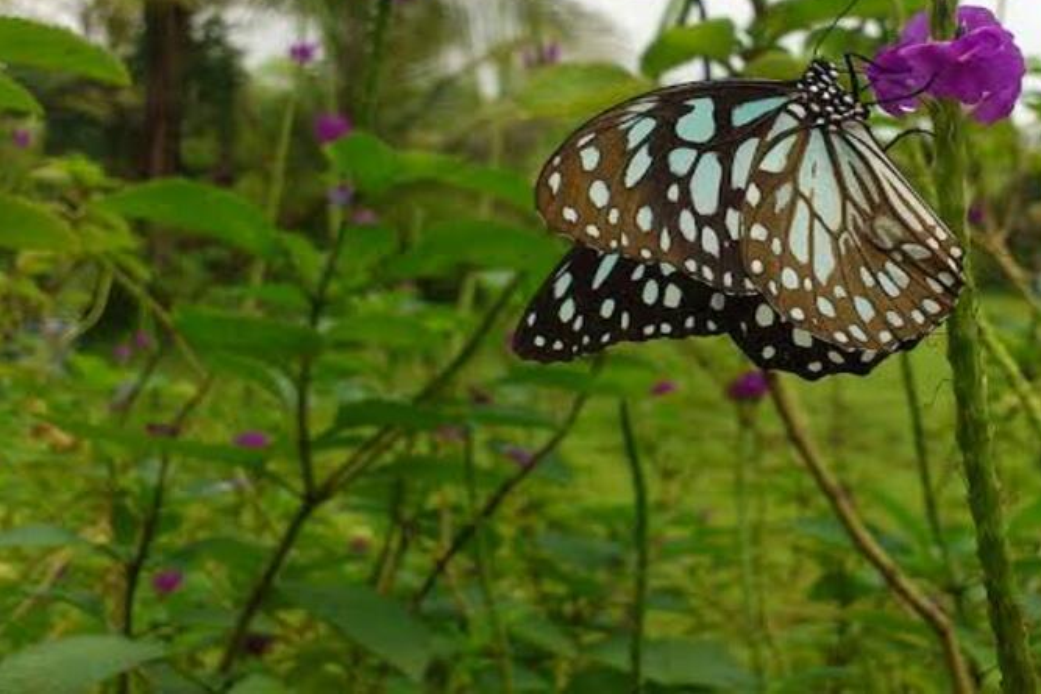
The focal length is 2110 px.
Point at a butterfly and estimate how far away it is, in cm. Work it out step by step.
Location: (742, 230)
Opposite edges: (542, 214), (957, 242)
Size in pixels = sqrt((957 - 542)^2 + (242 - 214)^2) = 416 px
Actual size ≈ 7.8 cm
Depth = focal length * actual size / size in pixels = 2110 * 7.8 / 416 = 39.6 cm
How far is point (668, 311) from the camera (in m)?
0.417
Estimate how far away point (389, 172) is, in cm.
48.7
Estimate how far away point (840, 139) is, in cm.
41.1
